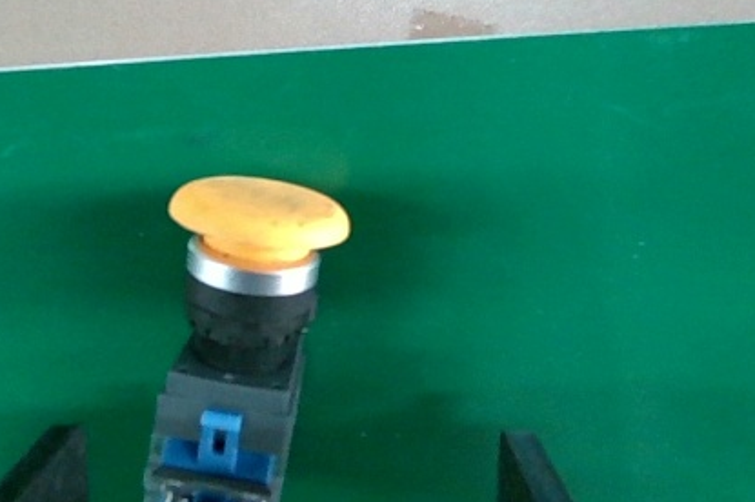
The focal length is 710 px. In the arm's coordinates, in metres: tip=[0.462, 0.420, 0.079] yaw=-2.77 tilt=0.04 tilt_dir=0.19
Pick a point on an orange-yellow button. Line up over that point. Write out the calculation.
Orange-yellow button: pixel (235, 368)
Going straight down, the gripper lands at: (298, 446)
Offset right in the image ≈ -0.011 m
Offset up in the image ≈ 0.025 m
Image right, in the arm's axes = (cos(yaw), sin(yaw)) = (cos(-2.77), sin(-2.77)) = (-0.932, -0.363)
Image up, in the arm's axes = (-sin(yaw), cos(yaw)) = (0.363, -0.932)
Move = offset right × image right + offset up × image up = -0.011 × (-0.932, -0.363) + 0.025 × (0.363, -0.932) = (0.019, -0.019) m
Target = tip + move = (0.462, 0.420) + (0.019, -0.019) = (0.481, 0.401) m
Length of the move = √(0.019² + (-0.019)²) = 0.027 m
Lined up to begin with (within 0.02 m)? 0.027 ≥ 0.02, so no
